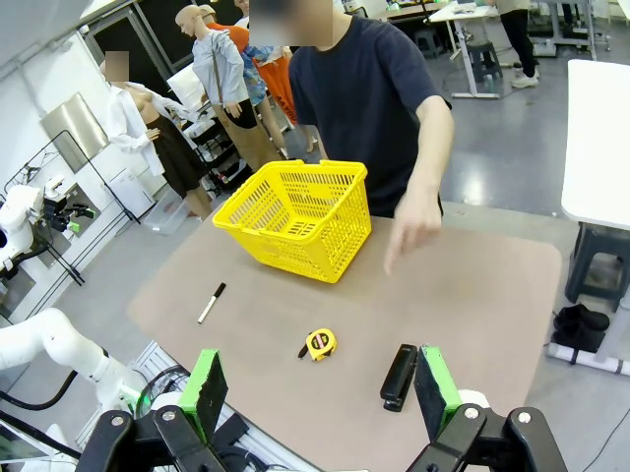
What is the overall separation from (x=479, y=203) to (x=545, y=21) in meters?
3.780

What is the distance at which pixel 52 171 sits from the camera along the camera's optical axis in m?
3.190

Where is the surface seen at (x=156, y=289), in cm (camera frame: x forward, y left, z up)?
(112.6, 54.3, -15.4)

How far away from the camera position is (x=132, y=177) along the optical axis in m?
3.773

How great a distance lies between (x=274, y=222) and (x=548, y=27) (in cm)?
486.9

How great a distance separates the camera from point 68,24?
2.661 metres

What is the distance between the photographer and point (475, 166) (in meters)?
2.394

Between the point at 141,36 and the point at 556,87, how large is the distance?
468.7cm

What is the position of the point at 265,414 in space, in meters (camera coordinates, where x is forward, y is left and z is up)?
(0.651, 0.100, -0.339)

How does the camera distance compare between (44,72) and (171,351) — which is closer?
(171,351)

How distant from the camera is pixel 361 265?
84.0 centimetres

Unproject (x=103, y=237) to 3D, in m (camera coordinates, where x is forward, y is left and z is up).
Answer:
(3.856, 2.604, 0.087)

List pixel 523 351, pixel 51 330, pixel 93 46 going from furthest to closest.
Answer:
pixel 93 46 → pixel 51 330 → pixel 523 351

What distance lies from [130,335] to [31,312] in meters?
2.083

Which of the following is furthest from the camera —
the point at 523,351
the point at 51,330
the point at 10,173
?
the point at 10,173

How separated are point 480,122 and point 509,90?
2.349 ft

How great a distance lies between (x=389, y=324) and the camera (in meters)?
0.693

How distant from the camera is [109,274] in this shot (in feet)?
10.915

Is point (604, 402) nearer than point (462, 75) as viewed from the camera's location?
Yes

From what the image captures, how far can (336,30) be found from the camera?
2.471ft

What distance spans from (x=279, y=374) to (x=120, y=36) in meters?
4.400

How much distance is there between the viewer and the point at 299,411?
0.629 meters
